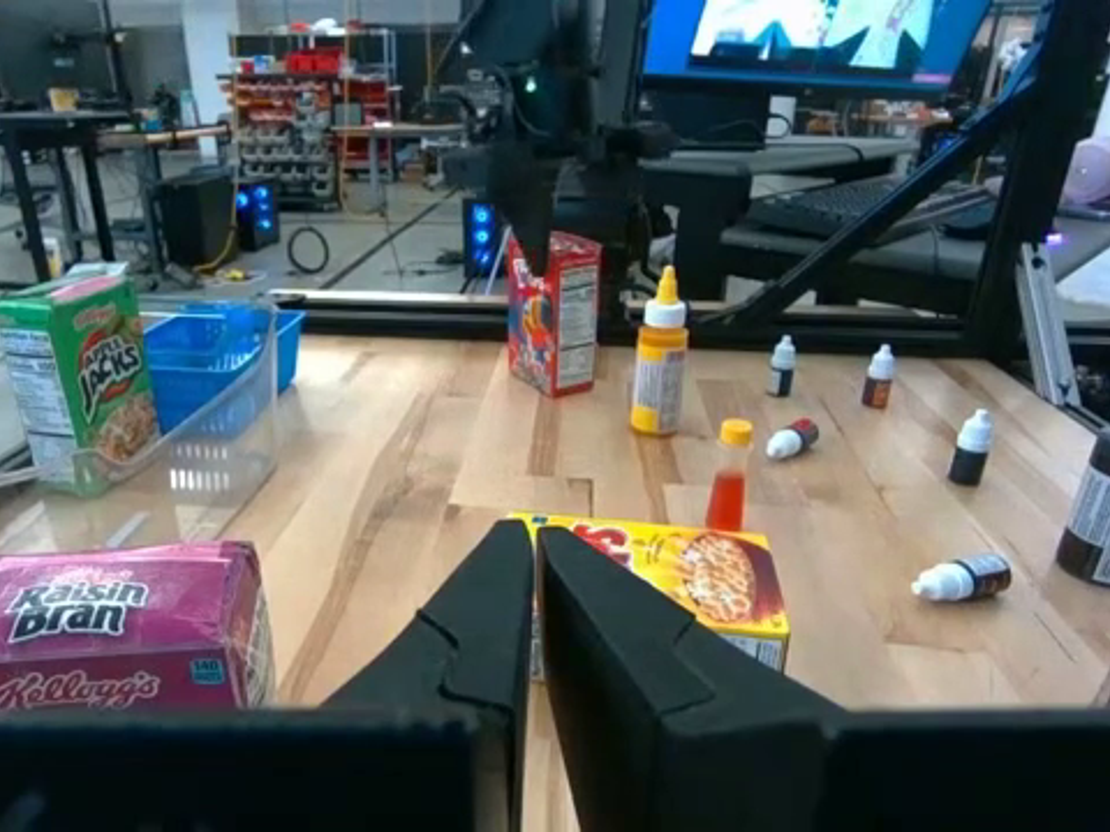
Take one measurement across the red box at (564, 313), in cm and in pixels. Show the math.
True span ≈ 7.6 cm
Edges: (509, 313), (597, 313)
Span in pixels = 597 − 509 = 88 px
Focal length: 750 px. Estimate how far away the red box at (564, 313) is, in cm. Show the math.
Distance from the camera = focal length × true span ÷ span in pixels = 750 × 7.6 ÷ 88 = 64.8 cm
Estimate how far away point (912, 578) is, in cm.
41.3
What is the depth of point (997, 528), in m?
0.453
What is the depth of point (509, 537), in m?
0.100
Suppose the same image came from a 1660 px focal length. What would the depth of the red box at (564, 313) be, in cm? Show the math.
Distance from the camera = focal length × true span ÷ span in pixels = 1660 × 7.6 ÷ 88 = 143.4 cm
